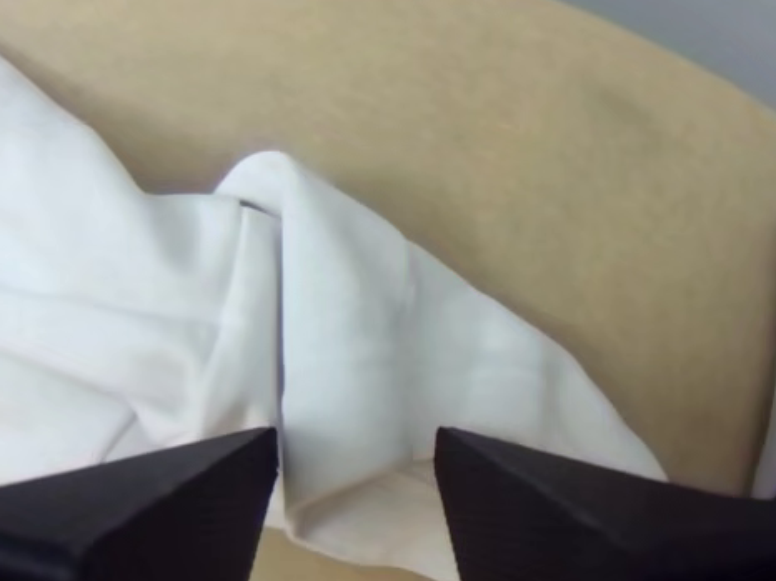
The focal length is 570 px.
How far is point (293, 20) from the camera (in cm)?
18.9
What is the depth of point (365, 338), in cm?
12.6
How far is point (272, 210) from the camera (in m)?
0.14
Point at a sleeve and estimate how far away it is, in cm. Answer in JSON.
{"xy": [362, 328], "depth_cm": 12.7}
